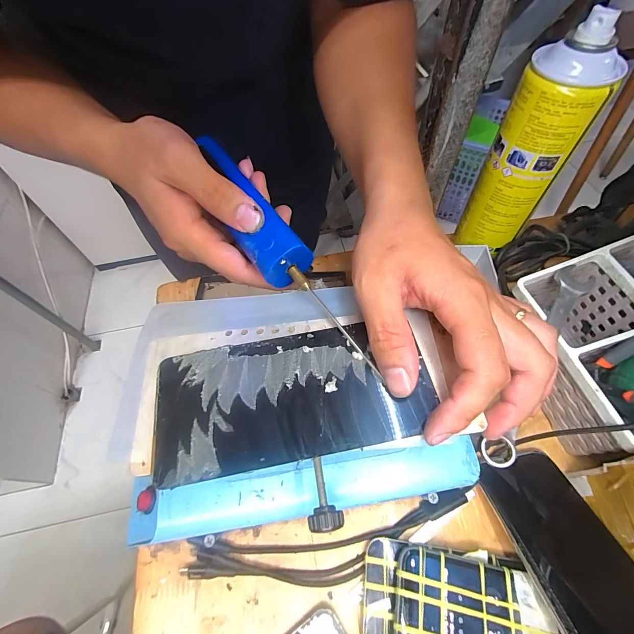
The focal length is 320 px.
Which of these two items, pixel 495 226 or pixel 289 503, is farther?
pixel 495 226

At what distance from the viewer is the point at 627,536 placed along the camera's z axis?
0.717 ft

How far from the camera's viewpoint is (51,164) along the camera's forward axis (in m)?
1.012

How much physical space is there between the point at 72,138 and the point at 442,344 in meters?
0.292

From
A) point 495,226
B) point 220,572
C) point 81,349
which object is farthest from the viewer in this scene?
point 81,349

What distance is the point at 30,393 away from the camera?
906 millimetres

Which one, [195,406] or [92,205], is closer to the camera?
[195,406]

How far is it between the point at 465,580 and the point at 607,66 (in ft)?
1.227

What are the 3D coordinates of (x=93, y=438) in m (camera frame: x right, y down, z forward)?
(-0.662, 0.359, 0.958)

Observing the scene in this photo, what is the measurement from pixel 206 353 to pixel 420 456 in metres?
0.153

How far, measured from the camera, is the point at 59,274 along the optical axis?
1057 millimetres

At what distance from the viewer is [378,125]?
0.238m

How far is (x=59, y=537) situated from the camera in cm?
83.6

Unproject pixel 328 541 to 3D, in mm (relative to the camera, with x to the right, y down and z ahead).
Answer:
(10, 180, 260)

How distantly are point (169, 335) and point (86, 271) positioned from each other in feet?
4.230

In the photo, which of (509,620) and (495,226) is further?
(495,226)

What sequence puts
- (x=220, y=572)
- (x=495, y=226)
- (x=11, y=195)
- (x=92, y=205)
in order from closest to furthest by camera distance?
(x=220, y=572) < (x=495, y=226) < (x=11, y=195) < (x=92, y=205)

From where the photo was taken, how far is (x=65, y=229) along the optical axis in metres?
1.069

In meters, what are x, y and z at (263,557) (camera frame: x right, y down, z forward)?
(-0.042, 0.188, 0.254)

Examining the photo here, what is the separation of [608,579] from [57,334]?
51.83 inches

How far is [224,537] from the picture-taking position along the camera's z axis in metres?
0.262

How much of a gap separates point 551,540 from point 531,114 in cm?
34.4

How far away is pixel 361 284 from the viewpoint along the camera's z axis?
0.185m
